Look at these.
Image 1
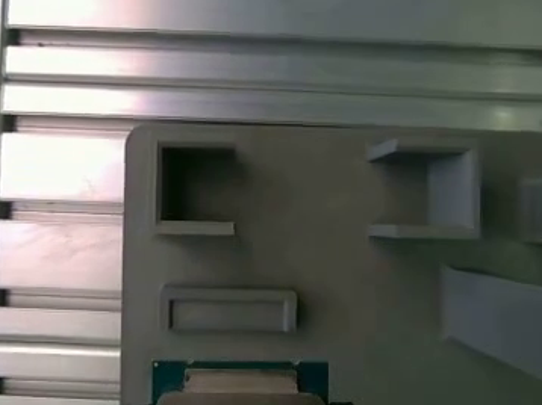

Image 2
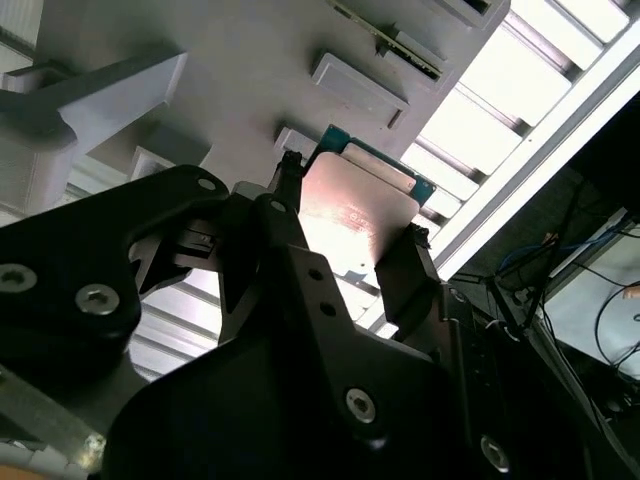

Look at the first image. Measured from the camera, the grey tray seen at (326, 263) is 270 millimeters away.
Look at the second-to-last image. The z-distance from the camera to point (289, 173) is 270 millimeters.
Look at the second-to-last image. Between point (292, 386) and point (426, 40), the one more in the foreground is point (292, 386).
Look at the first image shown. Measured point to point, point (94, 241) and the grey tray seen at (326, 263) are 104 millimeters apart.
